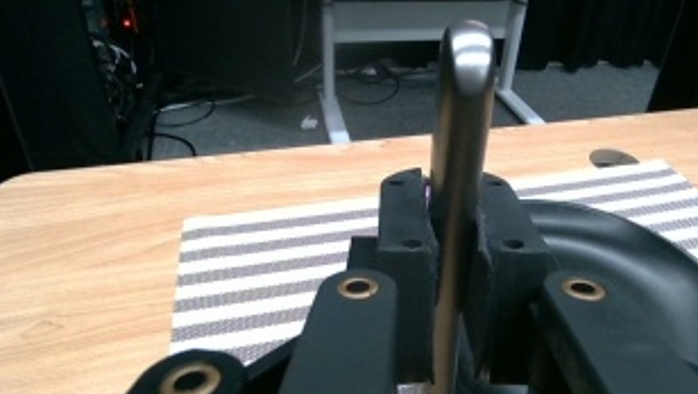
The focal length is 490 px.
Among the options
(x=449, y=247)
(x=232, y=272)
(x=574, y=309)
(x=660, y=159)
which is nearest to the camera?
(x=574, y=309)

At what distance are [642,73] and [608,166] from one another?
219.2 centimetres

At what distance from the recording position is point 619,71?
2236 mm

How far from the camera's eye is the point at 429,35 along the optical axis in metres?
1.793

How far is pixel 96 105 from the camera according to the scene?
132.5 cm

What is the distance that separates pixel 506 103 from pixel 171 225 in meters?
1.735

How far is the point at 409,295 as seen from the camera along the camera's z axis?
7.9 centimetres

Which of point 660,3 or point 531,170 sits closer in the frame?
point 531,170

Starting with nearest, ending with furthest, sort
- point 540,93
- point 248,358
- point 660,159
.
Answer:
point 248,358 < point 660,159 < point 540,93

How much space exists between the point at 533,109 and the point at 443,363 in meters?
1.975

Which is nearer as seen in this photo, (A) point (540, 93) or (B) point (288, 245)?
(B) point (288, 245)

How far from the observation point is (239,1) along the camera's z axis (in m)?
1.530

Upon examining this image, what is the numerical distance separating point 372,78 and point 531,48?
2.457 ft

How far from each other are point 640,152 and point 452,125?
0.482 m

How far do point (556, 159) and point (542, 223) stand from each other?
0.137 m

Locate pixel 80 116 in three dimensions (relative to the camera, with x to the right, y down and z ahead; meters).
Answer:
(-0.688, -0.209, 1.325)

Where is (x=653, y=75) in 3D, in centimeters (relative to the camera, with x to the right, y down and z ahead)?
(144.9, -57.6, 219.4)

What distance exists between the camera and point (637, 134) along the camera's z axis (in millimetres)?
504

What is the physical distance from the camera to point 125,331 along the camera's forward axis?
0.311 meters

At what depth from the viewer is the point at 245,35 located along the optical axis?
1591mm

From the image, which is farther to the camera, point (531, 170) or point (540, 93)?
point (540, 93)

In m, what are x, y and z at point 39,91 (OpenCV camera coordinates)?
(-0.747, -0.257, 1.254)

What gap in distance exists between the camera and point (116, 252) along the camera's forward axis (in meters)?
0.366
